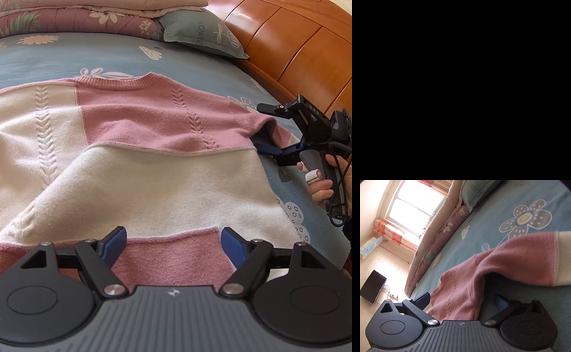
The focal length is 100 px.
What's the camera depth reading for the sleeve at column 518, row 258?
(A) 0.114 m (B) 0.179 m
A
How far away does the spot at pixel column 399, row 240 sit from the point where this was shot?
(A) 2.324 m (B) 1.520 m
A
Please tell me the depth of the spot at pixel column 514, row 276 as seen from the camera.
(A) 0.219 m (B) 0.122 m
B
